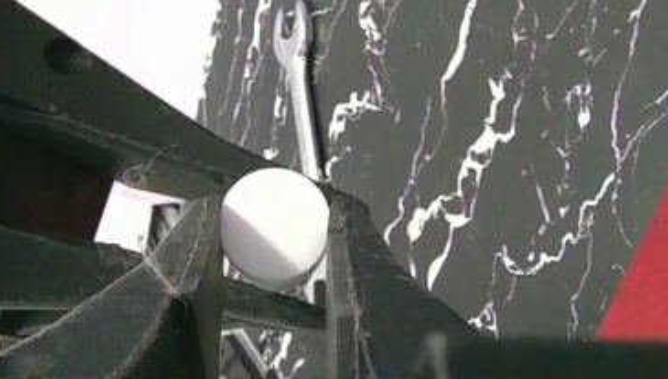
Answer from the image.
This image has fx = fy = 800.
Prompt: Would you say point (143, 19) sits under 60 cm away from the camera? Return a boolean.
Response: False

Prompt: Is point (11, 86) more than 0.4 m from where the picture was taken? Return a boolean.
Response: False

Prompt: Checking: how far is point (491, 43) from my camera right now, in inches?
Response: Point (491, 43) sits about 16 in away.

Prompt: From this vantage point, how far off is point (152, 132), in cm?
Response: 19 cm or so.

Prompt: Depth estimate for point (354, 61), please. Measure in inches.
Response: 20 in.

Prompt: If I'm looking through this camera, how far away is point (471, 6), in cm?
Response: The depth is 41 cm.

